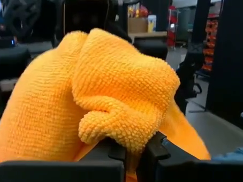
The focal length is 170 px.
At what distance from the camera does the towel at (x=127, y=135) appear (centimeters)? No need to be exact. -> Around 7 centimetres.
